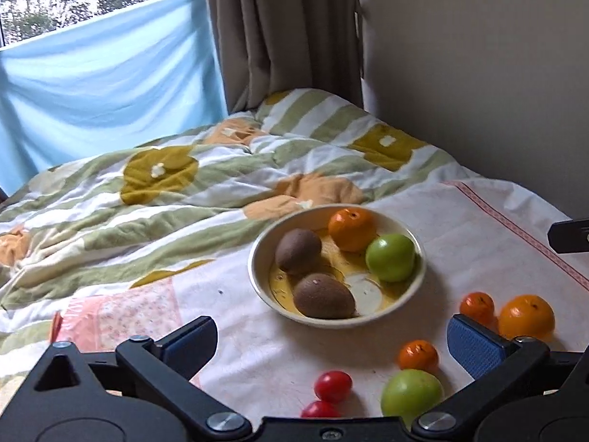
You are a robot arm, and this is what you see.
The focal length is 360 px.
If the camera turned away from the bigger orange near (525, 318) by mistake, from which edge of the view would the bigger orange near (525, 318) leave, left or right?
Right
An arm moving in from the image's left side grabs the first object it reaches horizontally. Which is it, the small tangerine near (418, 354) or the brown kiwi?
The brown kiwi
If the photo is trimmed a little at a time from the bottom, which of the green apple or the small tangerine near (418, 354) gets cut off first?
The small tangerine
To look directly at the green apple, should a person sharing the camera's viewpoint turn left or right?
Right
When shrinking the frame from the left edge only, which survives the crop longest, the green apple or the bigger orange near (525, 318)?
The bigger orange
